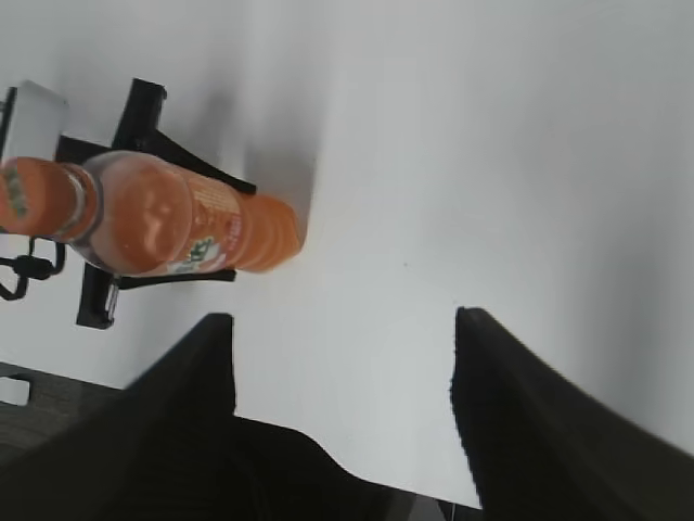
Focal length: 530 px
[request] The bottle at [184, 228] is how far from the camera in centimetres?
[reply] 26.1cm
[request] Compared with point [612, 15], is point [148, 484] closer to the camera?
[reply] yes
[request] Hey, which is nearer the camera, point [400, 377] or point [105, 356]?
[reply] point [400, 377]
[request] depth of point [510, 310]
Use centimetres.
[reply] 38.7cm
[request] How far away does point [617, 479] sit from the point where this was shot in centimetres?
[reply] 6.2cm
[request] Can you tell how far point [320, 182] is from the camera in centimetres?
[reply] 42.6cm
